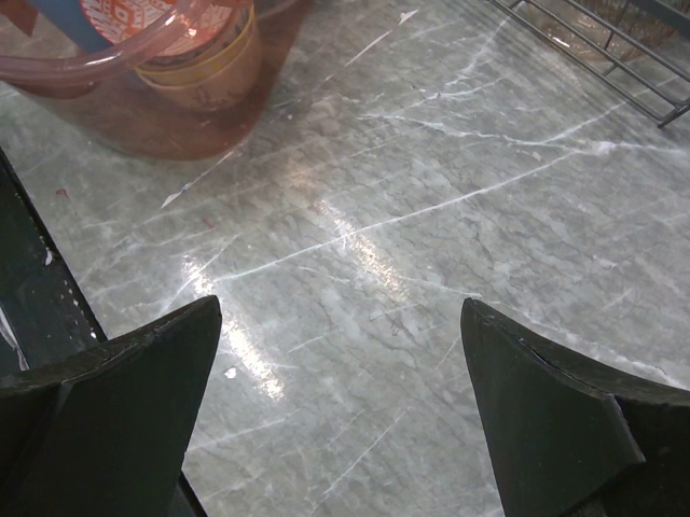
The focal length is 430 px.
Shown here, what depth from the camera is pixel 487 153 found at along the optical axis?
14.60 inches

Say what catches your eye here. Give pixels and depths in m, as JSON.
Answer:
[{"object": "cream bowl", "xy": [209, 80], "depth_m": 0.355}]

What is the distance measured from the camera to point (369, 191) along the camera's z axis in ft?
1.235

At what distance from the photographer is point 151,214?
402mm

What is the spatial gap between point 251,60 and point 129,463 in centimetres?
36.2

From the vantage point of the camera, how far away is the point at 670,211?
332mm

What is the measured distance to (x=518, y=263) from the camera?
0.337 m

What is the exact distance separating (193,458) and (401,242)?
237 mm

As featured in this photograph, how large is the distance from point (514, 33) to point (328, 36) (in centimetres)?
18.6

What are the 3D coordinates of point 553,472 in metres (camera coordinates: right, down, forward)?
(0.039, 0.041, 0.080)

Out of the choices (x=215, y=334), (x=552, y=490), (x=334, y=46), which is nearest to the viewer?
(x=552, y=490)

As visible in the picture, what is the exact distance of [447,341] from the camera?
32.6cm

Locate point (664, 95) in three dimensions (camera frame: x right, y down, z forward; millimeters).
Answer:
(268, -139, 361)

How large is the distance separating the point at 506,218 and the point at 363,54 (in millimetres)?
221

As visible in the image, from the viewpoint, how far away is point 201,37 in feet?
1.073

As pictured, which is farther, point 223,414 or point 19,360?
point 19,360

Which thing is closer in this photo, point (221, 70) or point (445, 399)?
point (445, 399)

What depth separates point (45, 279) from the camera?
395 mm
